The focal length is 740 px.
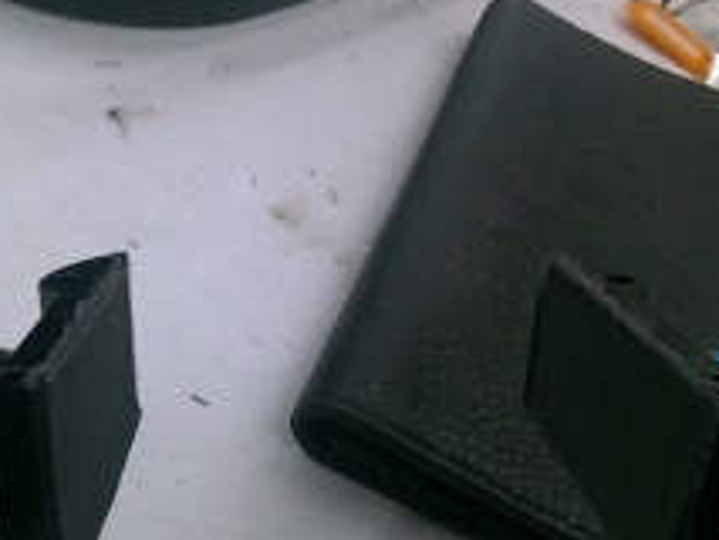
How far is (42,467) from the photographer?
6.8cm

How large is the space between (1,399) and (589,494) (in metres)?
0.07

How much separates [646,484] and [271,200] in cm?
12.1

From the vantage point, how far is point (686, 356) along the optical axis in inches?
3.14

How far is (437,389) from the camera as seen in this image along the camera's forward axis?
0.14m

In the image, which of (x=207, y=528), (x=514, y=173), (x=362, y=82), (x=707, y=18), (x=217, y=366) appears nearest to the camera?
(x=207, y=528)

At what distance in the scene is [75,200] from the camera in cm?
16.1

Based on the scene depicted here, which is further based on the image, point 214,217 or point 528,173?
point 528,173

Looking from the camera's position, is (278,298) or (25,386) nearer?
(25,386)

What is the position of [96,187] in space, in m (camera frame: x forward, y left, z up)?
(0.166, 0.062, 0.019)

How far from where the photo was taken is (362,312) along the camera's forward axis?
156mm

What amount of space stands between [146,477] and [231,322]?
0.04m

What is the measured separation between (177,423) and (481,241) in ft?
0.28

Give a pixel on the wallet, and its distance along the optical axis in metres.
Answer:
(572, 217), 0.198 metres

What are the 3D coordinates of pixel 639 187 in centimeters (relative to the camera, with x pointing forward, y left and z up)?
(21.7, -7.7, 2.3)

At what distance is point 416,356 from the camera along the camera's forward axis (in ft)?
0.49

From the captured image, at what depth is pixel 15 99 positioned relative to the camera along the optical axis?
0.18 m

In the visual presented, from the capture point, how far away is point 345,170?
0.655ft
